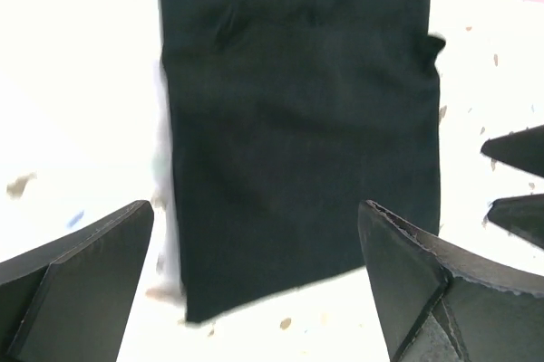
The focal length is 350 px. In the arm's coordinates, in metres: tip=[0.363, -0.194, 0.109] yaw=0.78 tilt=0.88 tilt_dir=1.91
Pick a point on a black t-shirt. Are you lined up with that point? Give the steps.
Black t-shirt: pixel (295, 110)
Going straight down, the gripper lands at: (193, 177)
Error right in the picture ≈ 0.075 m
Error up in the picture ≈ 0.045 m
Picture right, in the arm's axes = (cos(yaw), sin(yaw)) = (cos(0.78), sin(0.78)) = (0.711, 0.703)
Picture up, in the arm's axes = (-sin(yaw), cos(yaw)) = (-0.703, 0.711)
Move = error right × picture right + error up × picture up = 0.075 × (0.711, 0.703) + 0.045 × (-0.703, 0.711) = (0.022, 0.085) m
Goal = tip + move = (0.363, -0.194) + (0.022, 0.085) = (0.385, -0.109) m
Distance to move = √(0.022² + 0.085²) = 0.088 m
Lined up (within 0.02 m)? 0.088 ≥ 0.02, so no
